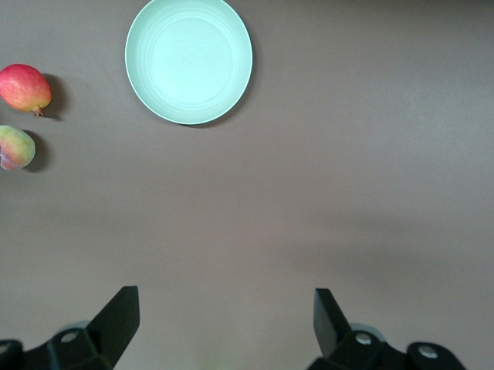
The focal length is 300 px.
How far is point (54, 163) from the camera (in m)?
0.595
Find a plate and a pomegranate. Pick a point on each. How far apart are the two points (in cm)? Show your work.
Plate: at (189, 48), depth: about 54.3 cm
Pomegranate: at (25, 88), depth: about 50.9 cm
Gap in the image plane: about 28.9 cm
Depth gap = 54.3 - 50.9 = 3.4 cm
Total distance = sqrt(gap in the image plane^2 + depth gap^2) = sqrt(28.9^2 + 3.4^2) = 29.1 cm
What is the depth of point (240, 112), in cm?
56.4
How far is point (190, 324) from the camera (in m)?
0.643
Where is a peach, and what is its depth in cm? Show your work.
Location: (18, 148)
Edge pixels: (17, 129), (17, 167)
Apparent span = 167 - 129 = 38 px
True span: about 7.2 cm
Distance = focal length * true span / apparent span = 300 * 7.2 / 38 = 56.8 cm
